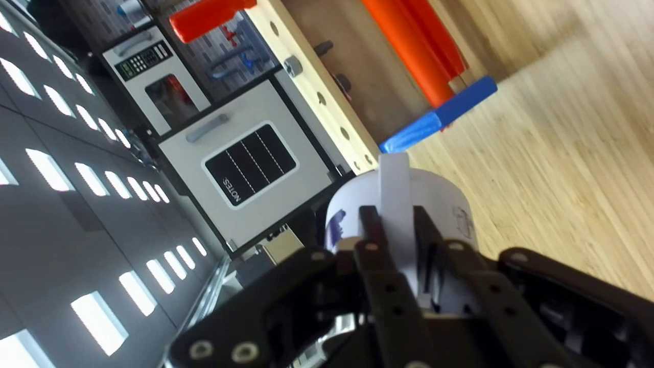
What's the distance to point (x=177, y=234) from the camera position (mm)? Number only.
5216

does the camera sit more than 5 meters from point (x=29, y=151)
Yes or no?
No.

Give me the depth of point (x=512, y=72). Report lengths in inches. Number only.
12.7

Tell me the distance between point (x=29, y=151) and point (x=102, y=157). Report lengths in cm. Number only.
120.7

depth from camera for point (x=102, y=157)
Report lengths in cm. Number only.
457.9

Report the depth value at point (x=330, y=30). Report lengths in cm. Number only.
40.1

